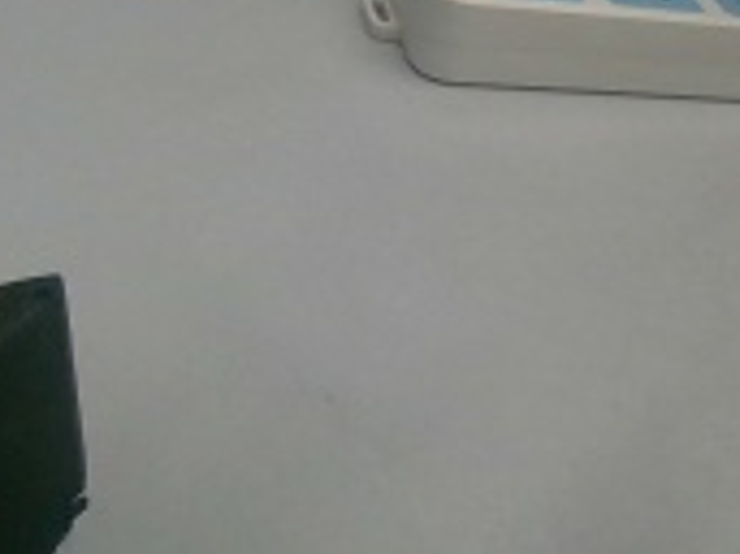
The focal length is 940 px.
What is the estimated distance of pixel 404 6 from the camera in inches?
11.43

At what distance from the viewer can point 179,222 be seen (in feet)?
0.738

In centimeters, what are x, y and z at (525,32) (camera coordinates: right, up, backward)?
(4.7, 7.3, -27.6)

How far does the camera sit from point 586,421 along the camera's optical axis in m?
0.199

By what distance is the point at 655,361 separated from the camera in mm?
215

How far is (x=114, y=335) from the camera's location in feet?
0.649

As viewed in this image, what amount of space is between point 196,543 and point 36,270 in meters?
0.074

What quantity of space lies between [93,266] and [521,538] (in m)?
0.108

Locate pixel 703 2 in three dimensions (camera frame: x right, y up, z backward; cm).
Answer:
(10.8, 8.9, -29.4)

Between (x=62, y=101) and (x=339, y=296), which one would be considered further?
(x=62, y=101)

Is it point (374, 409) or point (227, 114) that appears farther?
point (227, 114)

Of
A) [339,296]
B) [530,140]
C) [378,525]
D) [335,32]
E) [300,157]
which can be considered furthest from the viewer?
[335,32]

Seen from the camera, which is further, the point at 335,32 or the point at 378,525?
the point at 335,32

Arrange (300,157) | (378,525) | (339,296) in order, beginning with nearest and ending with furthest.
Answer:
(378,525) < (339,296) < (300,157)

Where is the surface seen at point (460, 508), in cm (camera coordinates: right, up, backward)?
(1.8, -4.4, -17.9)

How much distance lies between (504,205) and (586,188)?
0.029 m

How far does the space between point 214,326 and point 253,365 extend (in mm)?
13

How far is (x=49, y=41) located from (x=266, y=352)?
0.420 feet

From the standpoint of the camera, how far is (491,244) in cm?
23.6

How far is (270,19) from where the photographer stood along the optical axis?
29.9 cm

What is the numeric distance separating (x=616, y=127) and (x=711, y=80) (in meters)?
0.043

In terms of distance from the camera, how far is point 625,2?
0.931 ft

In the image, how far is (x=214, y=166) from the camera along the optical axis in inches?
9.51
